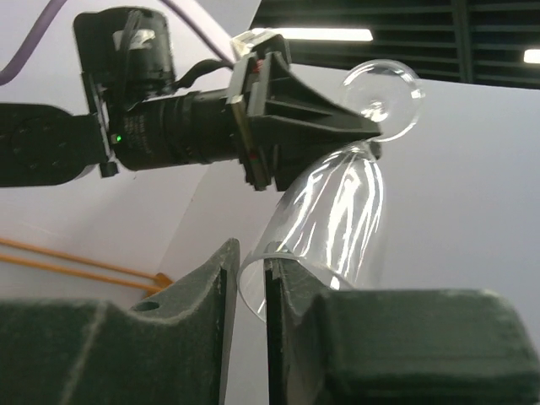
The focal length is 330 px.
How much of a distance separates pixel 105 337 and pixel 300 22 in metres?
3.08

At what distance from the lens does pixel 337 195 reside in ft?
0.62

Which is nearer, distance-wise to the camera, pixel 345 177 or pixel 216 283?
pixel 216 283

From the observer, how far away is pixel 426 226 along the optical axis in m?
0.61

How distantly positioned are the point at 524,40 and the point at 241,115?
2403 mm

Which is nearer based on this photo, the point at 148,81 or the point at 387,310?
the point at 387,310

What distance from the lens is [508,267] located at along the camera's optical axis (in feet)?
1.74

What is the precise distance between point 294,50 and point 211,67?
3.16 m

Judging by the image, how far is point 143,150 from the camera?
26.3 cm

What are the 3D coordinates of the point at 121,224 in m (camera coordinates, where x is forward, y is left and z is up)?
(0.810, 0.366, -0.045)

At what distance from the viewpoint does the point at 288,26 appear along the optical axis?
111.02 inches

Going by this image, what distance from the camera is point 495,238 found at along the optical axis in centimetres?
55.1

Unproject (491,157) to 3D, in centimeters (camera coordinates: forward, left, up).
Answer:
(59.4, -39.9, 8.7)

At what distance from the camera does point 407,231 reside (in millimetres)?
627

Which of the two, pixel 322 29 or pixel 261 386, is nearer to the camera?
pixel 261 386

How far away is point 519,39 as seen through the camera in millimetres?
1898

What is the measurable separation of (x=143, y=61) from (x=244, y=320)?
24.46 inches
